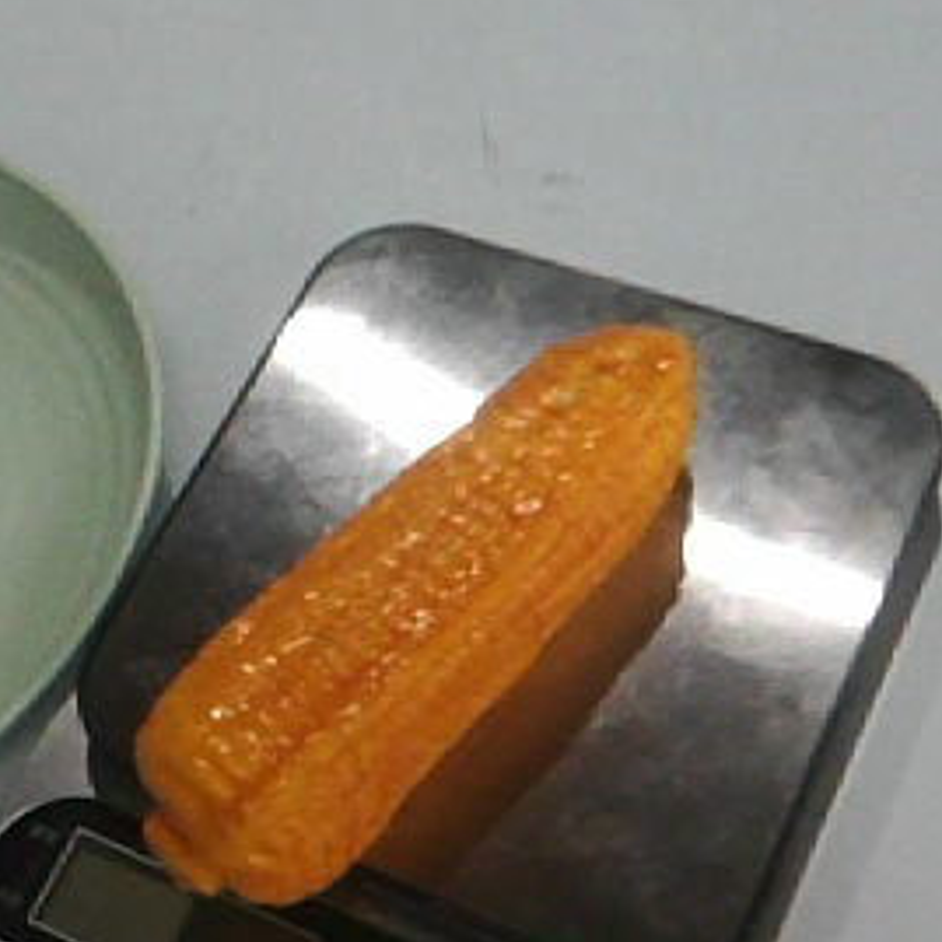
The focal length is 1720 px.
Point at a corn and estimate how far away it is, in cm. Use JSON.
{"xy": [292, 737], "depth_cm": 28.5}
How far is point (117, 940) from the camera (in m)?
0.331
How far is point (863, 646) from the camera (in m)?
0.319
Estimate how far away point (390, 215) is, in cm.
42.7
